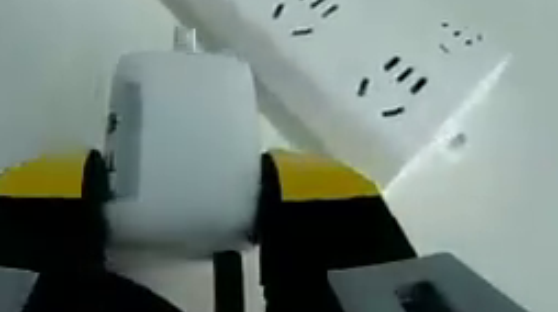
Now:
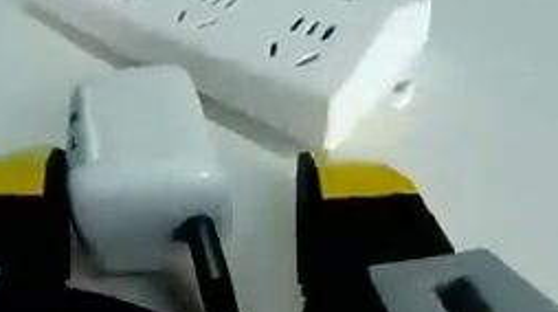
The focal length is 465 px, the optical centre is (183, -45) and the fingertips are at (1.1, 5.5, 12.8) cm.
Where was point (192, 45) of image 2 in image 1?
[285, 54]
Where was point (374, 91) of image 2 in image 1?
[438, 144]
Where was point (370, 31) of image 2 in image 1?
[458, 99]
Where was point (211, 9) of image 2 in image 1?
[310, 13]
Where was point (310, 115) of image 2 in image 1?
[384, 167]
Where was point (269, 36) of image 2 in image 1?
[362, 68]
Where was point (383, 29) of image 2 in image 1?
[469, 97]
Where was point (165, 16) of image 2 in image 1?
[261, 4]
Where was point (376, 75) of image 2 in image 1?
[446, 133]
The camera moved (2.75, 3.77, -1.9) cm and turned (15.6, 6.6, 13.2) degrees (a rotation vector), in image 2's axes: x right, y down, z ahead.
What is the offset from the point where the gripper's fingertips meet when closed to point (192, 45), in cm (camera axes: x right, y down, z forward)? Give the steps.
In image 1: (285, 54)
Lens distortion: small
Without the rotation = (285, 54) rotated by (-15.6, -6.6, -13.2) degrees = (273, 170)
Parallax in y = 170 - 45 = 125 px
Pixels from centre = 170 - (-45) = 215 px
Depth = (focal length · move down - pixels from centre · move ahead) / parallax = (465 · 3.77 - 215 · (-1.9)) / 125 = (1753.05 - (-408.5)) / 125 = 2161.55 / 125 = 17.3 cm
Right of the camera = (x - centre x) · depth / focal length = (192 - 183) · 17.3 / 465 = 0.3 cm
Down from the camera = (y - centre y) · depth / focal length = (45 - (-45)) · 17.3 / 465 = 3.3 cm
From the fingertips = (right, down, depth) - fingertips = (0.3, 3.3, 17.3) - (1.1, 5.5, 12.8) = (-0.8, -2.2, 4.5) cm
Would closing now pinch that exact spot? no
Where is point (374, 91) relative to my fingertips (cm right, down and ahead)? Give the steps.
In image 1: (438, 144)
Lens distortion: too large to triangulate
Depth ≈ 15.0 cm
Right of the camera ≈ 6.8 cm
Down from the camera ≈ 4.8 cm
From the fingertips = (right, down, depth) - fingertips = (6.8, 4.8, 15.0) - (1.1, 5.5, 12.8) = (5.7, -0.7, 2.2) cm
Would closing now pinch that exact spot? no
